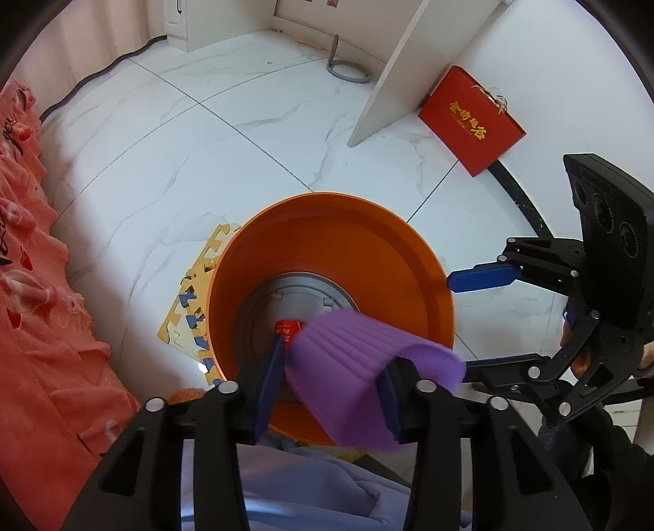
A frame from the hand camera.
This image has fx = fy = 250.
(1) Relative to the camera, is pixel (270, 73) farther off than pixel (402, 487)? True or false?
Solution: true
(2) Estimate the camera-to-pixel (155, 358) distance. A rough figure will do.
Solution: 44 cm
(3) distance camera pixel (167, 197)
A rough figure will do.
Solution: 53 cm
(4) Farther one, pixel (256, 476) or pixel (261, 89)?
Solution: pixel (261, 89)
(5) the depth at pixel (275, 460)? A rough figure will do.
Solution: 25 cm
